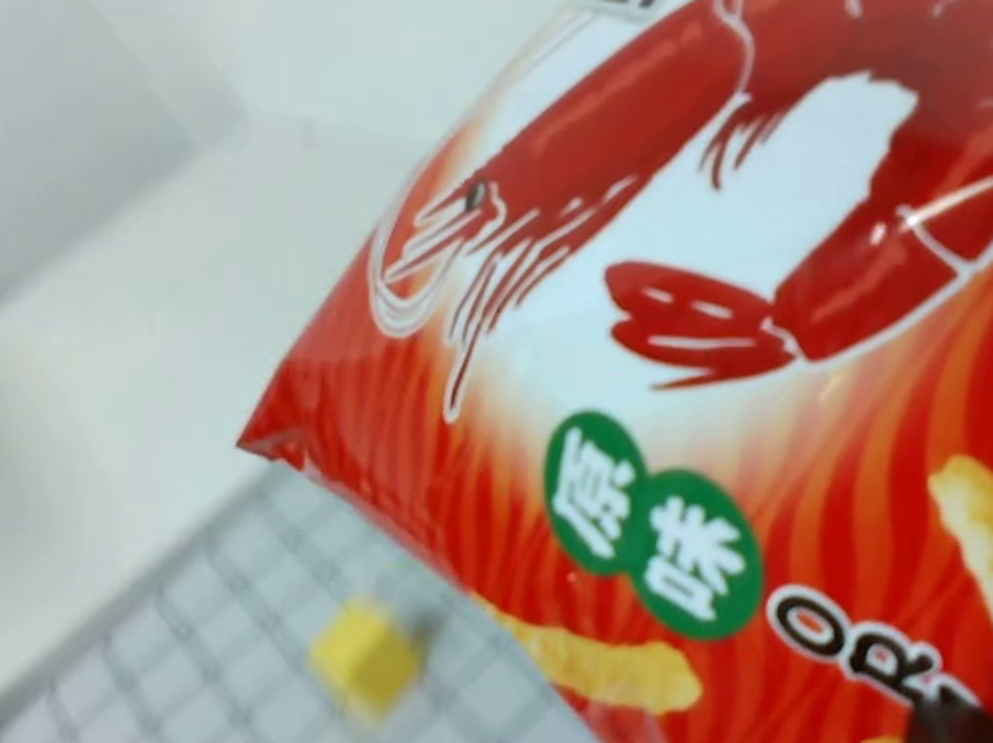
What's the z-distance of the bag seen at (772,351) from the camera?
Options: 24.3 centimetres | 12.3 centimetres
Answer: 12.3 centimetres
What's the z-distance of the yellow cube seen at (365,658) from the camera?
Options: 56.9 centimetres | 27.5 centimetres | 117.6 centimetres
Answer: 56.9 centimetres
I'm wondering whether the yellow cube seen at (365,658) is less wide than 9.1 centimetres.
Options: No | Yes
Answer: Yes
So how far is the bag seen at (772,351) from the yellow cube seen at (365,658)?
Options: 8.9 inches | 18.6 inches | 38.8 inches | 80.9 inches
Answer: 18.6 inches
